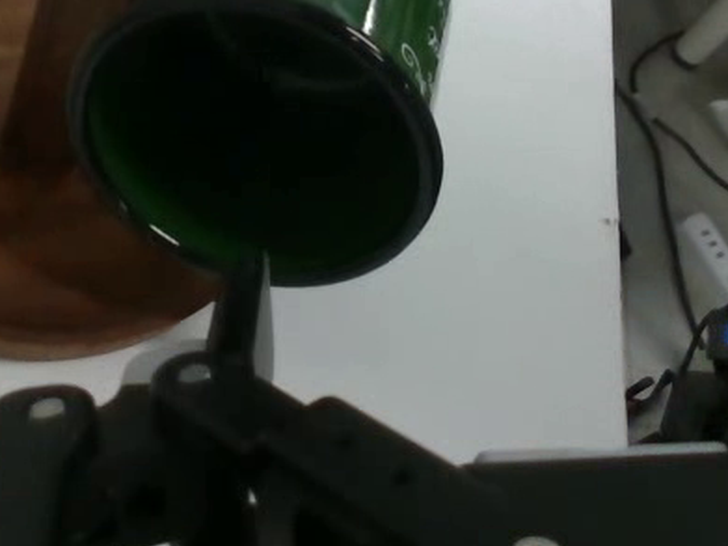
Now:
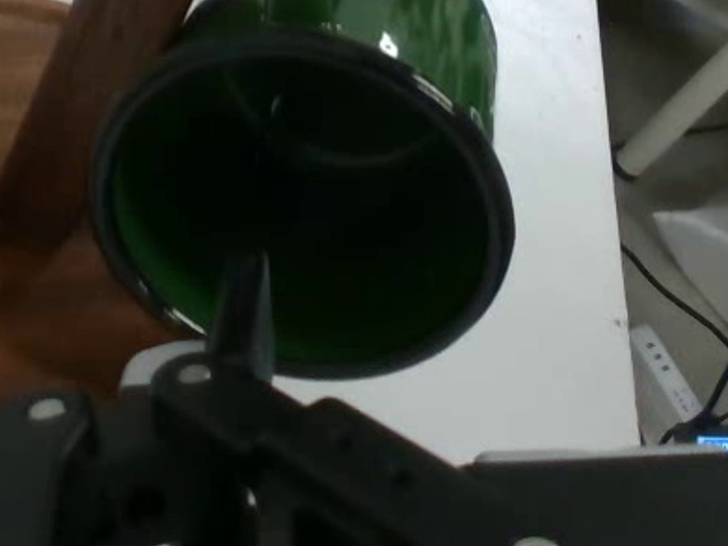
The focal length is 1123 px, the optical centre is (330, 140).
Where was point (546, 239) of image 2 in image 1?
[539, 146]
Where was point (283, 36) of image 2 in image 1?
out of view
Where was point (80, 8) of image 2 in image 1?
out of view
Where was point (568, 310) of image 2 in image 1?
[558, 212]
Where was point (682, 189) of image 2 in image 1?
out of view
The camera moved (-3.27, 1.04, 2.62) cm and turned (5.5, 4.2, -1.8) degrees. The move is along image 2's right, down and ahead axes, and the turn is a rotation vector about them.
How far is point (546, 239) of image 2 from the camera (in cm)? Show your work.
Same point in image 1: (539, 146)
Lens distortion: small
Corrected for the turn = (539, 146) rotated by (-5.5, -4.2, 1.8) degrees = (454, 259)
Disparity in x = 454 - 546 = -92 px
Pixels from centre = 454 - 330 = 124 px
Depth = (focal length * move right - pixels from centre * move ahead) / disparity = (1123 * (-3.27) - 124 * 2.62) / (-92) = (-3672.21 - 324.88) / (-92) = -3997.09 / (-92) = 43.4 cm
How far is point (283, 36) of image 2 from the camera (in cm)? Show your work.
Same point in image 1: out of view, so can't triangulate
Depth: about 22.2 cm
